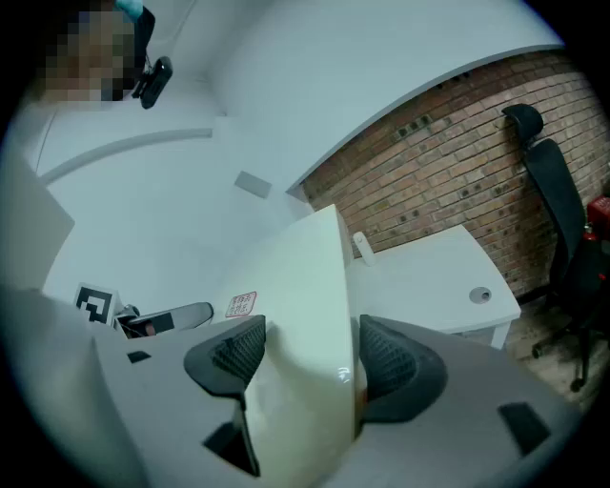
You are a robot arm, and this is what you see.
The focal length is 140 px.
Question: How far off is the spot at pixel x=304, y=373 from whoever took this picture?
A: 114 mm
B: 71 mm
C: 27 mm
D: 44 mm
Answer: B

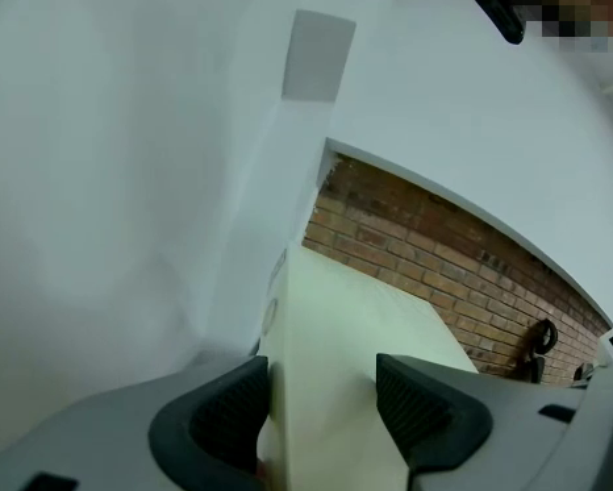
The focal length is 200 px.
Question: How far off is the spot at pixel x=361, y=249 from whoever took this picture?
A: 469 mm
B: 196 mm
C: 725 mm
D: 303 mm
Answer: C

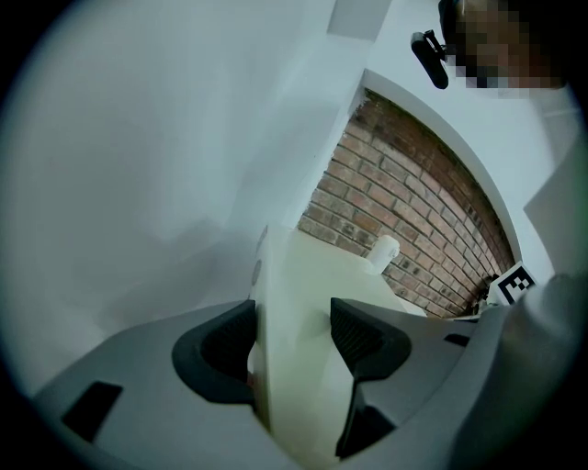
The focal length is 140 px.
Question: How far off is the spot at pixel x=172, y=266 from whoever took this picture?
A: 1216 mm
B: 2652 mm
C: 256 mm
D: 558 mm
Answer: C

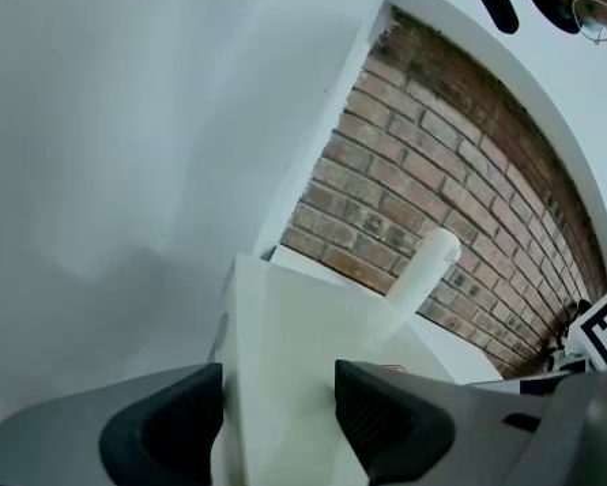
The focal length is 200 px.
Question: How far off is the spot at pixel x=285, y=262 from whoever took this picture?
A: 451 mm
B: 292 mm
Answer: A

